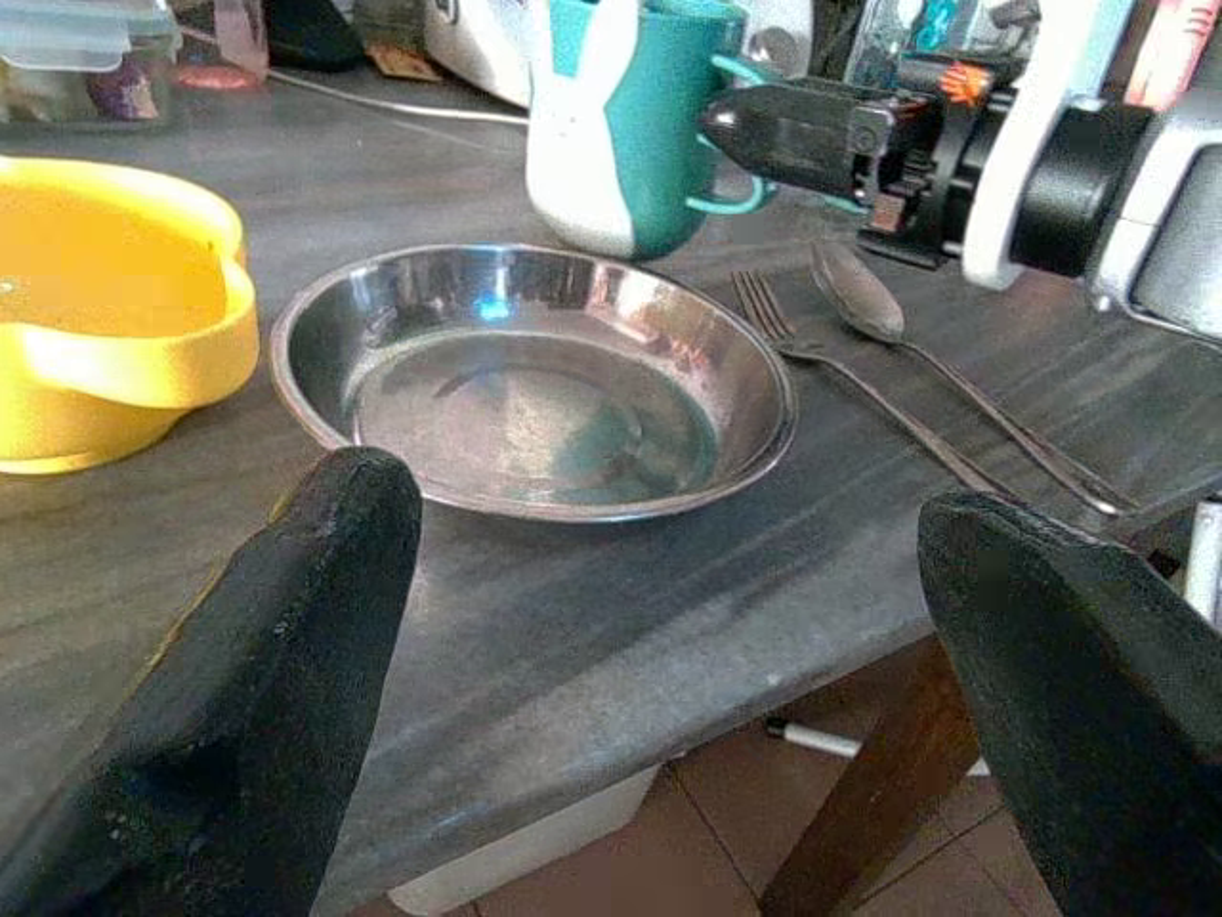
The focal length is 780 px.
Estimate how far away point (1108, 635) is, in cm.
6.7
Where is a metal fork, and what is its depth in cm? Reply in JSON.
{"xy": [753, 291], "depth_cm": 37.4}
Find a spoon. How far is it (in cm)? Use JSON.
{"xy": [846, 281], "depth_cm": 38.7}
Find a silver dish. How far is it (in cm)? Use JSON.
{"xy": [562, 386], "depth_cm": 27.5}
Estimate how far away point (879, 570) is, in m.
0.232
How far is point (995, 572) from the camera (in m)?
0.085
